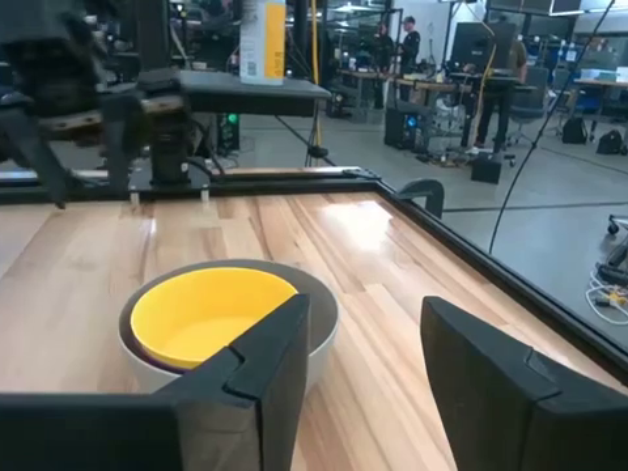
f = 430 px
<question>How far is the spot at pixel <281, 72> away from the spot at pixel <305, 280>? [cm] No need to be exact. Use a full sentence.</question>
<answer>The Euclidean distance from the spot at pixel <281, 72> to the spot at pixel <305, 280> measures 87 centimetres.</answer>
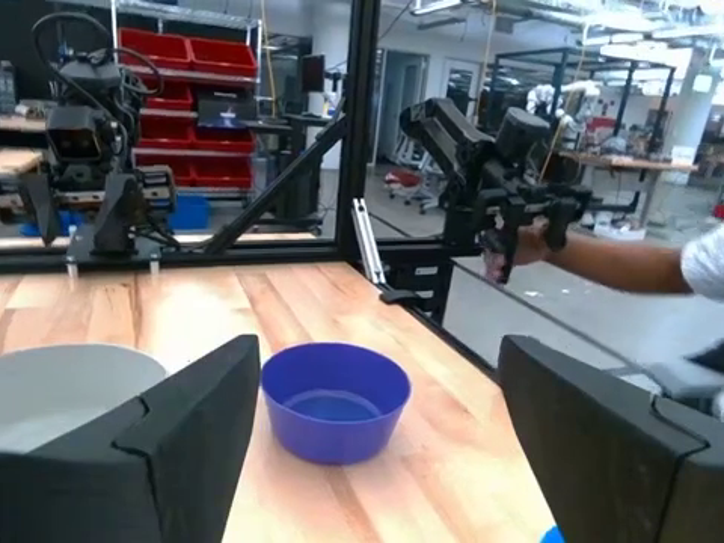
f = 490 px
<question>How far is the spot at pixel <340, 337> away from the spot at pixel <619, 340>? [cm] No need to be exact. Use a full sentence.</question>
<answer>The Euclidean distance from the spot at pixel <340, 337> to the spot at pixel <619, 340> measures 249 centimetres.</answer>
